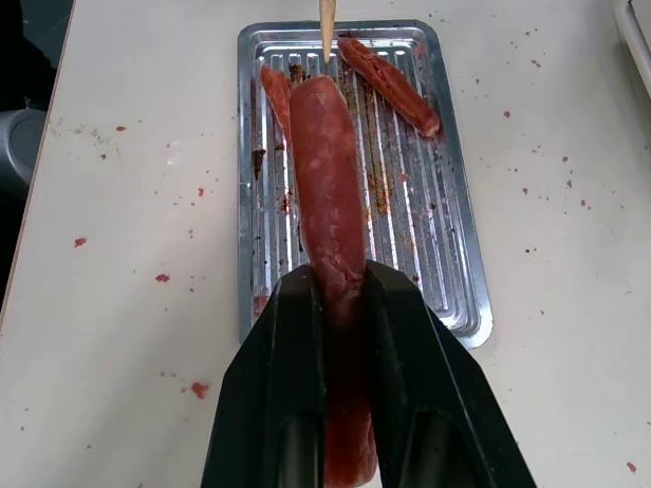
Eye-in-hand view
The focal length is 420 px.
Measured from the camera, the spot at (626,184) is 267 mm away.
The camera is separated from the spot at (354,267) by 85 mm.
In the real scene, the spot at (124,359) and the spot at (626,184) are separated by 320 mm, point to point.
From the viewpoint of this photo, the spot at (146,367) is 226 mm away.
The z-distance from the camera to the spot at (124,359) is 227 mm.
The estimated depth of the spot at (456,101) from the camera is 282 mm.
